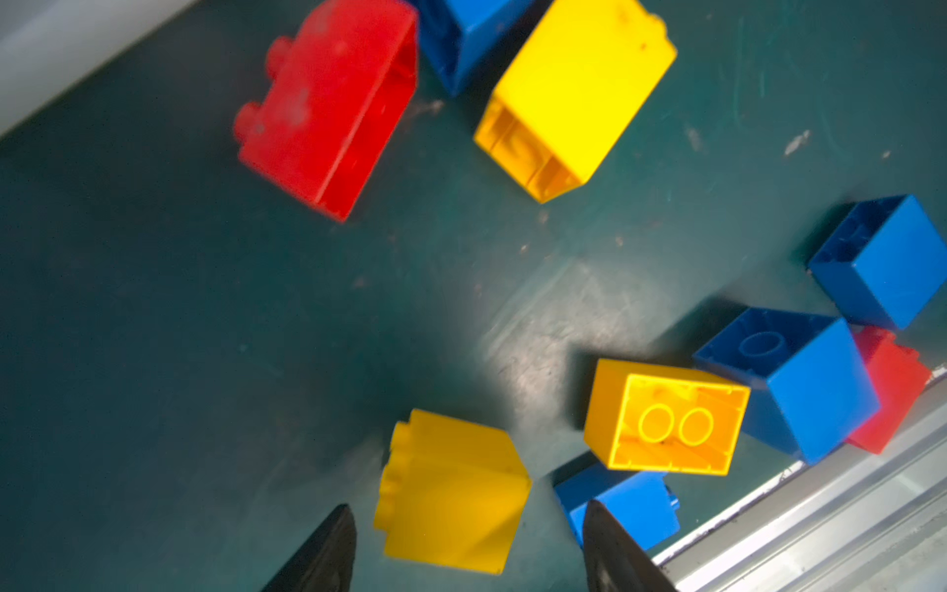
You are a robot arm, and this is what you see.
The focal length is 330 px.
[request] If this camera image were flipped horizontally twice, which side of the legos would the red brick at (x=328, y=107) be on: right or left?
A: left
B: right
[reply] A
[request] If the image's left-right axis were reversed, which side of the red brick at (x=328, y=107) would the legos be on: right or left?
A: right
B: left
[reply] B
